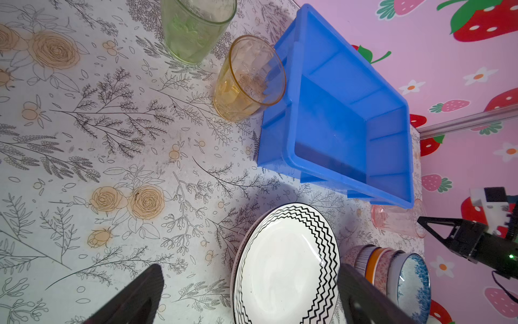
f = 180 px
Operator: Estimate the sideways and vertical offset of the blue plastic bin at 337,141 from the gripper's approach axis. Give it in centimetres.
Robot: 20.9 centimetres to the right, then 4.9 centimetres down
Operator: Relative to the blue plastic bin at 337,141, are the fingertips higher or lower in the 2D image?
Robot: Lower
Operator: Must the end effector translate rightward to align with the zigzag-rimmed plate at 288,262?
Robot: Yes
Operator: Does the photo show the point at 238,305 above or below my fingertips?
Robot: Below
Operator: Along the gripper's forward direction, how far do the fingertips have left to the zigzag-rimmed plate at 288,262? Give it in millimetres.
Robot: 146 millimetres
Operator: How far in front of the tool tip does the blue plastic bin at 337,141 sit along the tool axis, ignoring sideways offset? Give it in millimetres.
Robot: 351 millimetres
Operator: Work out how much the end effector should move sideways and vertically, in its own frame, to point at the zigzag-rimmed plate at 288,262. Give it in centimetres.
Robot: 6.5 centimetres to the right, then 18.0 centimetres down
